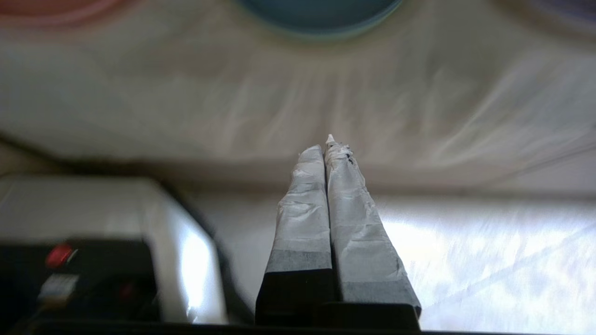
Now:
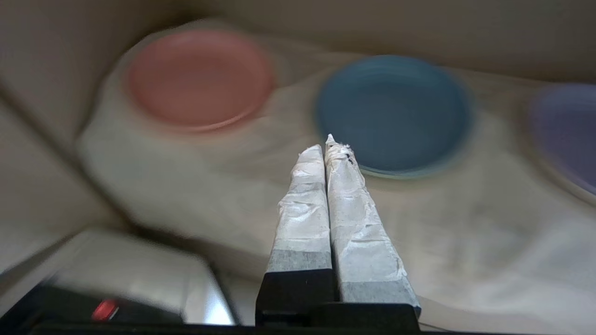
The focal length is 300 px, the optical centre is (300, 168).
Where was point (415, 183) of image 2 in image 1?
[360, 37]
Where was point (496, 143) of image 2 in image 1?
out of view
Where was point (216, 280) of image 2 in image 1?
[177, 201]
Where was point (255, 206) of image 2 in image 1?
[177, 107]
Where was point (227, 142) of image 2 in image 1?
[115, 29]
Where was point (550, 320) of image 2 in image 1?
[502, 162]
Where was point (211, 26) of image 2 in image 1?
out of view
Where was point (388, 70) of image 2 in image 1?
out of view
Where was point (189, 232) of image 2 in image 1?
[122, 156]
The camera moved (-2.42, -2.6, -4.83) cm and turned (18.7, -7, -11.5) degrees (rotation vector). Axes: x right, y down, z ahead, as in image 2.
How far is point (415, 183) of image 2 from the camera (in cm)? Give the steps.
Match in image 1: (360, 37)
Lens distortion: small
Corrected for the turn = (360, 37) rotated by (-18.7, 7, 11.5) degrees = (408, 156)
Shift in y = 156 - 183 = -27 px
Pixels from centre = 156 - 168 = -12 px
Depth = (focal length * move down - pixels from centre * move ahead) / shift = (300 * (-2.6) - (-12) * (-4.83)) / (-27) = (-780 - 57.96) / (-27) = -837.96 / (-27) = 31.0 cm
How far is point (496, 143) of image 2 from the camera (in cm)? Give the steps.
Match in image 1: out of view, so can't triangulate
Depth: about 34.2 cm
